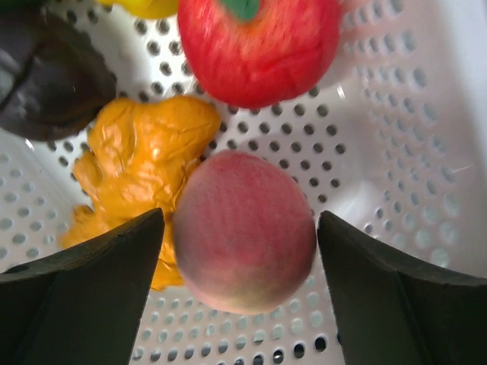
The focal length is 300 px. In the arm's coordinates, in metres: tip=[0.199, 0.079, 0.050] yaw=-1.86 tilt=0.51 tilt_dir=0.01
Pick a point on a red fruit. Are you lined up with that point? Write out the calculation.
Red fruit: at (261, 62)
Spot straight below the gripper: (238, 218)
Error right in the image ≈ 0.014 m
Error up in the image ≈ 0.073 m
Image right, in the arm's axes = (cos(yaw), sin(yaw)) = (cos(-1.86), sin(-1.86)) = (-0.285, -0.958)
Image up, in the arm's axes = (-sin(yaw), cos(yaw)) = (0.958, -0.285)
Move = error right × image right + error up × image up = 0.014 × (-0.285, -0.958) + 0.073 × (0.958, -0.285) = (0.066, -0.034) m
Goal = tip + move = (0.199, 0.079) + (0.066, -0.034) = (0.265, 0.045) m
Length of the move = √(0.066² + (-0.034)²) = 0.074 m
Lined up (within 0.02 m)? 0.074 ≥ 0.02, so no
